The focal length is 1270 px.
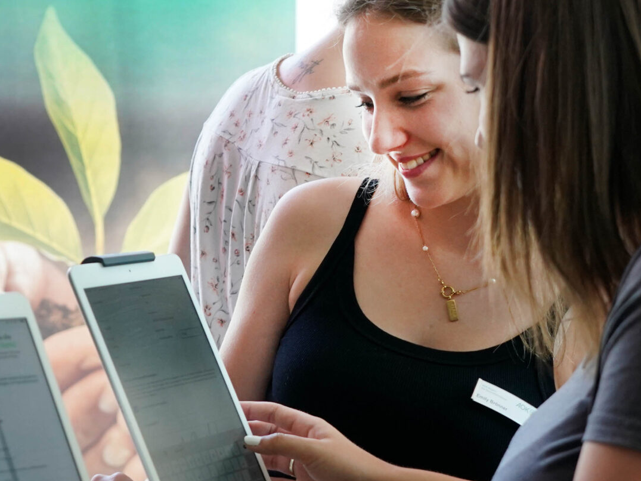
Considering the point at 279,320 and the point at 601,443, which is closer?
the point at 601,443

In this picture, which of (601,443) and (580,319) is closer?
(601,443)

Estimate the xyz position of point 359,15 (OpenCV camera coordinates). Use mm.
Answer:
(58, -331, 1869)

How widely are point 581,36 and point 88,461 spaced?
2485 mm

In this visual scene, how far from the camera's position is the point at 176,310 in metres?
1.55

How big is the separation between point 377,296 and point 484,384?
0.22 m

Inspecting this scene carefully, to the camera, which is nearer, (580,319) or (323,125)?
(580,319)

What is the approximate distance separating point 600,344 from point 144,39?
101 inches

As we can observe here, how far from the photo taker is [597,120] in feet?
3.43

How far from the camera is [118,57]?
340 cm

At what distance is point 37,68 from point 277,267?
163cm

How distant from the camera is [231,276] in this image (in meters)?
2.47

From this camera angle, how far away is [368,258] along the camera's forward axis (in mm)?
1877

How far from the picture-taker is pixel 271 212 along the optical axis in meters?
2.15

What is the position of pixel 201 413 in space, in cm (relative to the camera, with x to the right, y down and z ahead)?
(-14, 21, 152)

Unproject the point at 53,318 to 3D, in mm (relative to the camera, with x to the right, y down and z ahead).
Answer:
(-688, 203, 3315)

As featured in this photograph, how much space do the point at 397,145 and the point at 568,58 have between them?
0.76 m

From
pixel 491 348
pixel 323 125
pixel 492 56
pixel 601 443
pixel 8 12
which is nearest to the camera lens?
pixel 601 443

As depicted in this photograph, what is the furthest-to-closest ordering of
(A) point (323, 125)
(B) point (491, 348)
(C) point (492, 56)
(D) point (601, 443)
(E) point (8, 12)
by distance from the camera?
(E) point (8, 12) > (A) point (323, 125) > (B) point (491, 348) > (C) point (492, 56) > (D) point (601, 443)

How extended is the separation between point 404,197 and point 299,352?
0.30 metres

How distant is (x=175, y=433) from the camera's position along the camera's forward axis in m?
1.48

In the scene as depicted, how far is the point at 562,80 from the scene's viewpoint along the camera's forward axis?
1.05m

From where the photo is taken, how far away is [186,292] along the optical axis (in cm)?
158
